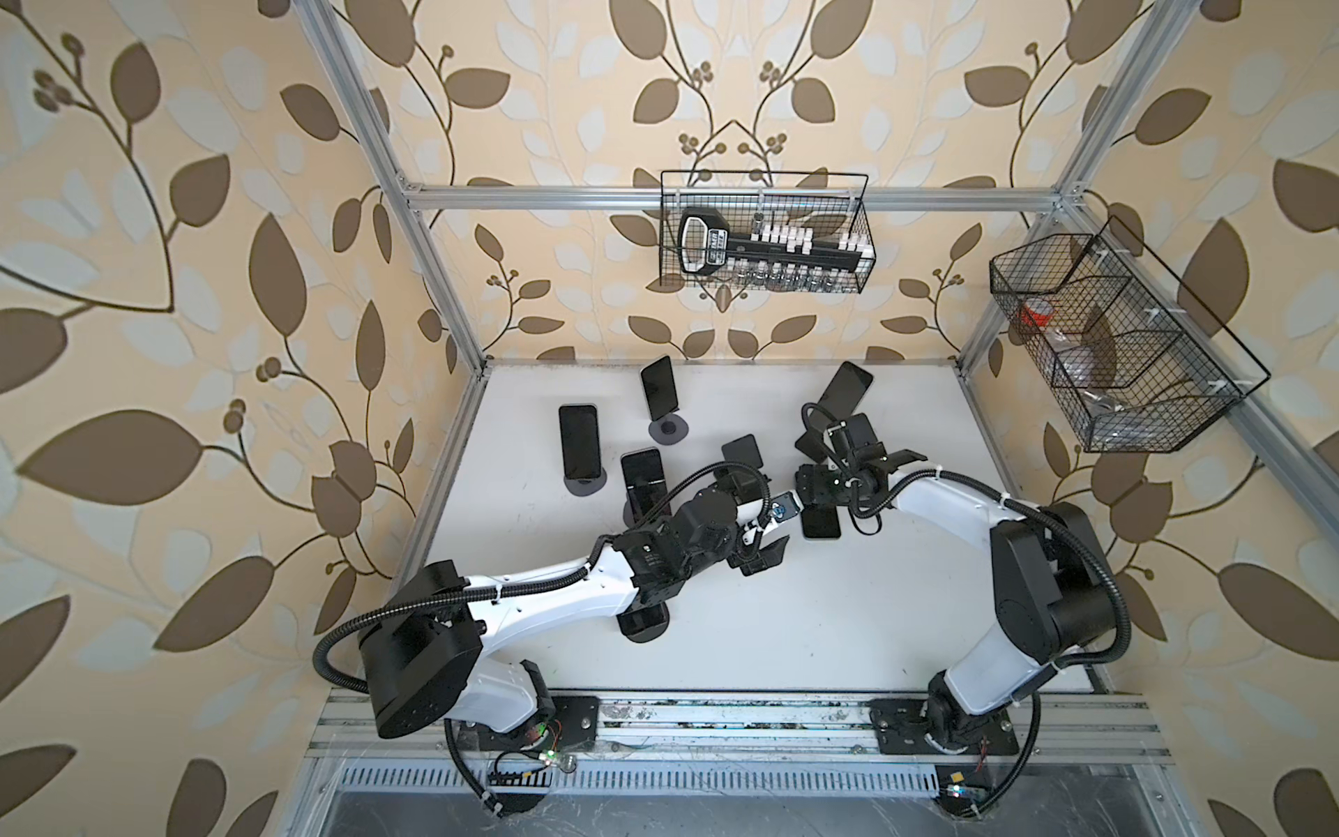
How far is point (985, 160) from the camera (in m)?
0.90
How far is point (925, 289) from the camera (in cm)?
111.0
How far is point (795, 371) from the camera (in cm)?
123.7
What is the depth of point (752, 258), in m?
0.88
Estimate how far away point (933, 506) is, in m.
0.60
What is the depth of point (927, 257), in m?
1.05
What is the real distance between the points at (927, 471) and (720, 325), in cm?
65.8
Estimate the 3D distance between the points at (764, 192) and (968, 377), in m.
0.72
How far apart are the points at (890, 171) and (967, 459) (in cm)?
58.6
